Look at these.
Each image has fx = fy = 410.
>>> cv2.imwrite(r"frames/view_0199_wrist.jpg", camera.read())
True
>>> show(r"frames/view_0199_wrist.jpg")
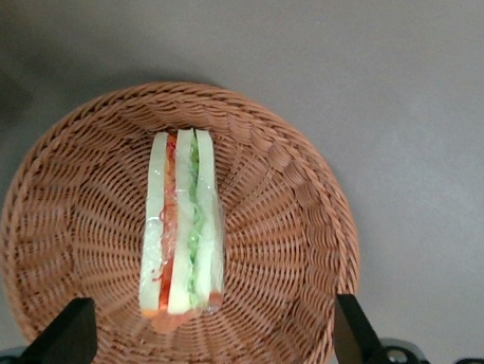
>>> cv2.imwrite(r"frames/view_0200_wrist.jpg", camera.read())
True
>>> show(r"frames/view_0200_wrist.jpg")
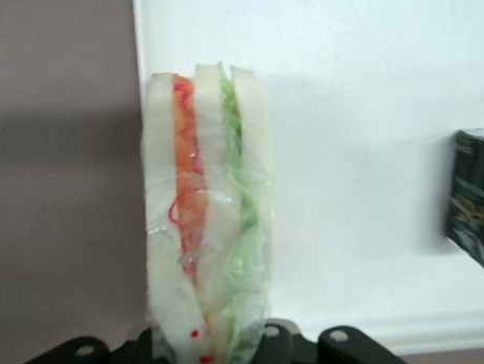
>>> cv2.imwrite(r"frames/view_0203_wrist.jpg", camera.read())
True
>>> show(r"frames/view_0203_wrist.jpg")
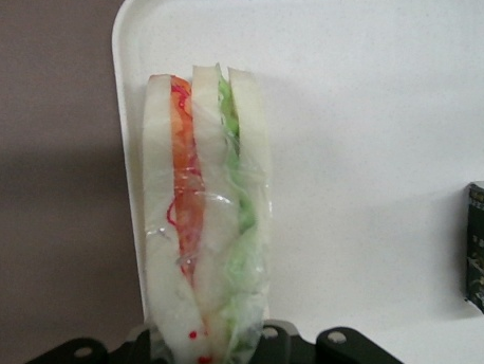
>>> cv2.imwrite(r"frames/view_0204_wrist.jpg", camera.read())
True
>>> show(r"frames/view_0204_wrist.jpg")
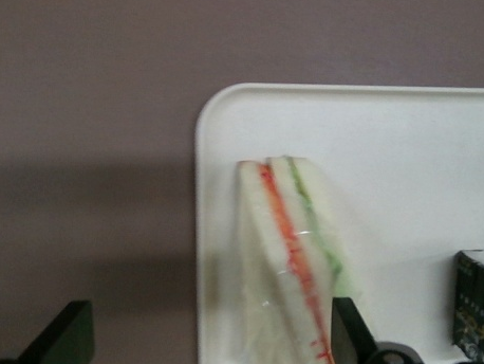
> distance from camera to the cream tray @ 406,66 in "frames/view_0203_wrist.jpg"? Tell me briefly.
I'd estimate 22 cm.
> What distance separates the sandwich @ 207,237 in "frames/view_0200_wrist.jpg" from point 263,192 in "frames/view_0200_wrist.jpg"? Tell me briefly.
2 cm
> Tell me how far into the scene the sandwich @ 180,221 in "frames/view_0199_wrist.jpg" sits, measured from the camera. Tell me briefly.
Somewhere near 29 cm.
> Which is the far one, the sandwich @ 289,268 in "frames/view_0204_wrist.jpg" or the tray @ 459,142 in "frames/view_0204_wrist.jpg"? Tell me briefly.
It would be the tray.
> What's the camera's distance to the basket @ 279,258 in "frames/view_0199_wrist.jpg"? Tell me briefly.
That's 37 cm.
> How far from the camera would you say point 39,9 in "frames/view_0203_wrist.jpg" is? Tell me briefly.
Its depth is about 21 cm.
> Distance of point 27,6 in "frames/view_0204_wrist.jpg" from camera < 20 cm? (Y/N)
N.
